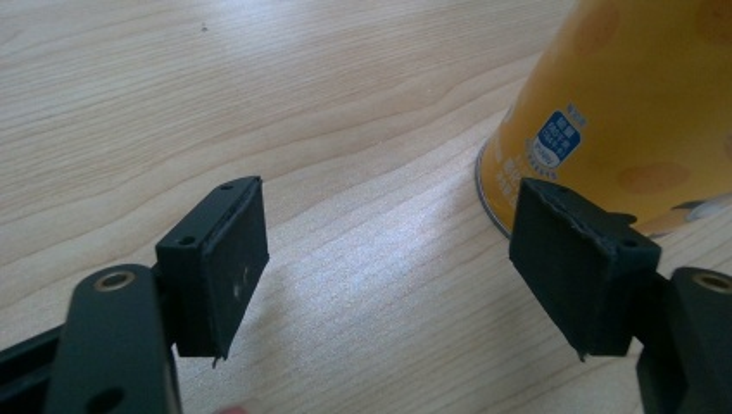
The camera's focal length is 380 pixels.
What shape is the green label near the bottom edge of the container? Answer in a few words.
The label is blue and white, and roughly rectangular.

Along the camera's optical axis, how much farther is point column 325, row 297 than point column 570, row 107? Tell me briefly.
Roughly 2.7 centimeters farther from the camera.

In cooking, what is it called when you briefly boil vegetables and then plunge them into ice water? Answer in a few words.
Blanching

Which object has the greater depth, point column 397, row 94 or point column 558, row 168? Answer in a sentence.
My answer is point column 397, row 94.

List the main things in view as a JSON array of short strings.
["yellow can", "black gripper fingers", "wood-grain tabletop"]

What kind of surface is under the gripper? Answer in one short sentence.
It is a light surface with a wood-grain pattern.

